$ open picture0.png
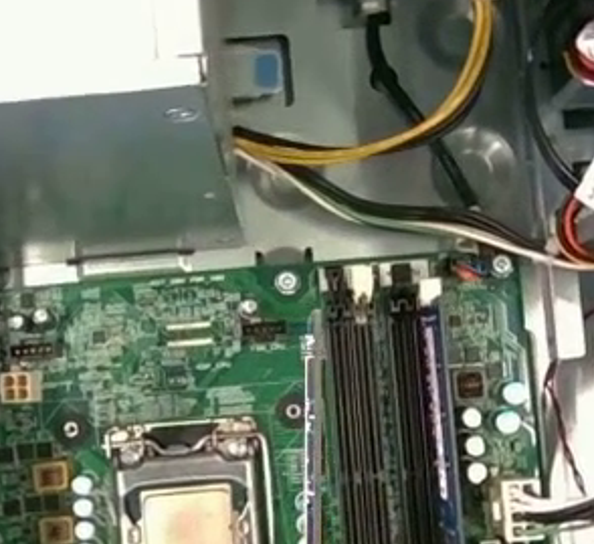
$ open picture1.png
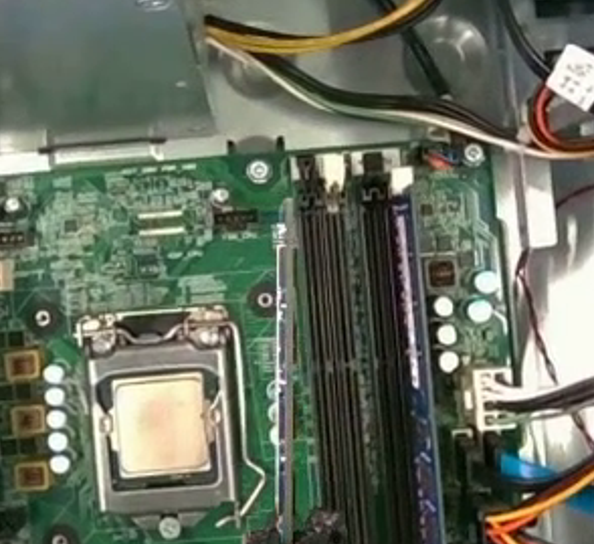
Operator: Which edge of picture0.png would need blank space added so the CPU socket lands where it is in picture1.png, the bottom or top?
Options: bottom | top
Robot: bottom
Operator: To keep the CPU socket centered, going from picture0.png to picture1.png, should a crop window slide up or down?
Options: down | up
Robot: up
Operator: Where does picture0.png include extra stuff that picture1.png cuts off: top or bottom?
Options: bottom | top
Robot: top
